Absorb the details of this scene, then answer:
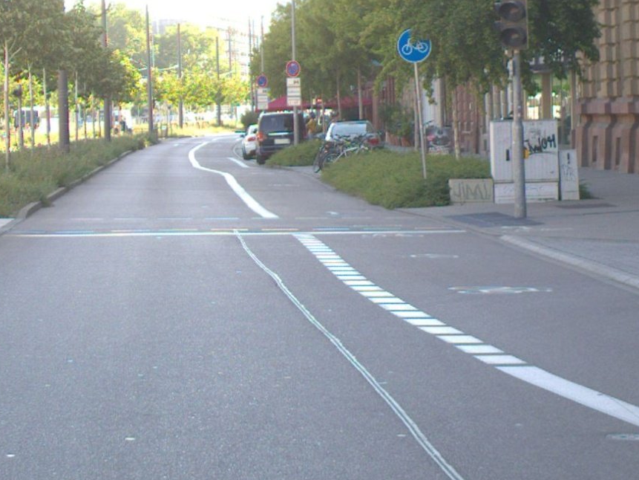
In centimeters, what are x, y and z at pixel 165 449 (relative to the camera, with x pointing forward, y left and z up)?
(1157, 70, -94)

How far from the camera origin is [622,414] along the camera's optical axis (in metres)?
13.1

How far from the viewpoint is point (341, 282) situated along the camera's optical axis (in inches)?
895

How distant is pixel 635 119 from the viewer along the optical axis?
60.3 meters

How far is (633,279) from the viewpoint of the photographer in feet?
76.3

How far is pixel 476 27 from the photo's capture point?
44.6 meters

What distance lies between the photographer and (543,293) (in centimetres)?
2151

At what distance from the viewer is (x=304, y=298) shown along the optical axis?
20.8 m

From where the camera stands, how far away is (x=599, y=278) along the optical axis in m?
23.4

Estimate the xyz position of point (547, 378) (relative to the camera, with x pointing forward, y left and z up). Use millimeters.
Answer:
(14813, -1317, -792)

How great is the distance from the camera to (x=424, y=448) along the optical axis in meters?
11.7
